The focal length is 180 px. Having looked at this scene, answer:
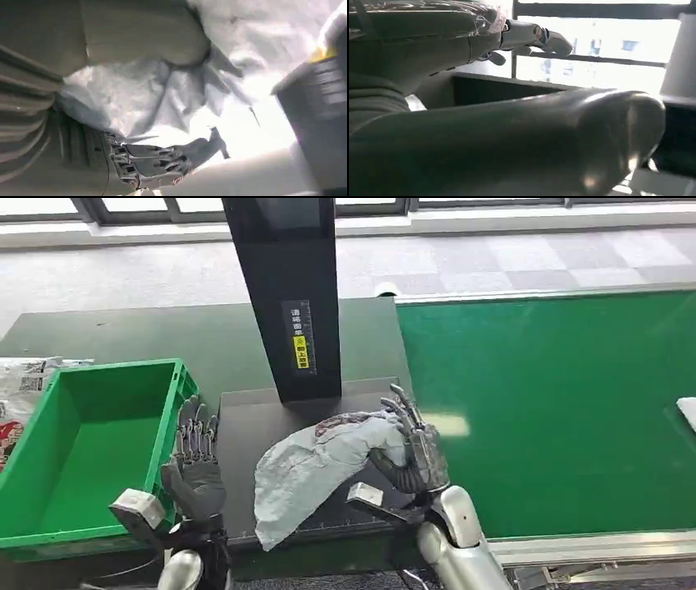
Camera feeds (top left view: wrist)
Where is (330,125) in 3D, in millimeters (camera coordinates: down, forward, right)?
(38, 257, 229)

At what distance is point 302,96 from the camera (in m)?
0.26

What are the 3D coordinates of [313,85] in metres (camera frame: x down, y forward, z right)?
(-0.021, 0.255, 0.203)

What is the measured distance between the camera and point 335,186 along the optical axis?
0.27m

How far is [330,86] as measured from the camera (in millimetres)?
248

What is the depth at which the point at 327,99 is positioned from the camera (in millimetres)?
252

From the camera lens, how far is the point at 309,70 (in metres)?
0.25

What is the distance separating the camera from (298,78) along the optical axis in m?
0.26

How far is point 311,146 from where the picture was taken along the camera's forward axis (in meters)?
0.27

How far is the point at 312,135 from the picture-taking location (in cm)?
26.8

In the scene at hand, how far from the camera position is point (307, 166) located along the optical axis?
281 mm

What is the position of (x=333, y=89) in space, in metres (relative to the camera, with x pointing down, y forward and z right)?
(-0.013, 0.248, 0.225)
